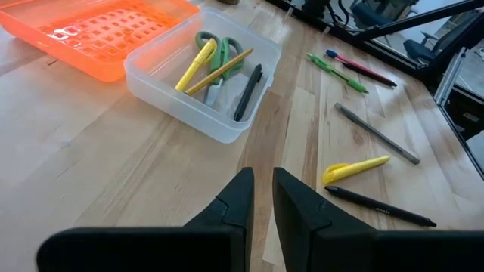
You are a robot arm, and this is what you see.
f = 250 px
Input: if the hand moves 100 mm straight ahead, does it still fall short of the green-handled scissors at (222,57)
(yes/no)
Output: yes
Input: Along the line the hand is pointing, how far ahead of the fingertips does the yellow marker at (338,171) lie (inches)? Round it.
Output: Still 6 in.
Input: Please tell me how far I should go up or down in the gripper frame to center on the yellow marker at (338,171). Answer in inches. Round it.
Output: It's 3 in down in the gripper's frame.
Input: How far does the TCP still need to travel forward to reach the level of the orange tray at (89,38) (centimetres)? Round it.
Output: That'd be 20 cm.
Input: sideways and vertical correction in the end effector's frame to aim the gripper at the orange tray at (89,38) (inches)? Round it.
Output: Move 7 in left and 3 in up.
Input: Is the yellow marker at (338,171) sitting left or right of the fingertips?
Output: Pretty sure it's right.
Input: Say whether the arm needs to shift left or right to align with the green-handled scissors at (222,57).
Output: From what I can see, left.
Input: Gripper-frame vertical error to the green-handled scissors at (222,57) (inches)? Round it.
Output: The gripper should go 2 in up.
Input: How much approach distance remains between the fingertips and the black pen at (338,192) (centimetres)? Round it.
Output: I'd say 13 cm.
